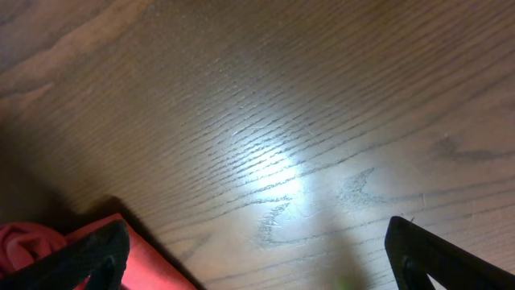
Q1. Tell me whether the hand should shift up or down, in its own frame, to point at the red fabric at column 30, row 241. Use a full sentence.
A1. In gripper coordinates, pointing straight at the red fabric at column 30, row 241 requires the gripper to move down.

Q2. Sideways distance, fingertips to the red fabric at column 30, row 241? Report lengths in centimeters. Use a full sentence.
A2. The sideways correction needed to align the end effector with the red fabric at column 30, row 241 is 19.2 cm to the left.

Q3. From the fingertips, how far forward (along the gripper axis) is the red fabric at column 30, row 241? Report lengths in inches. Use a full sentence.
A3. The red fabric at column 30, row 241 lies ahead of the gripper tips, along the gripper axis, by 3.7 in.

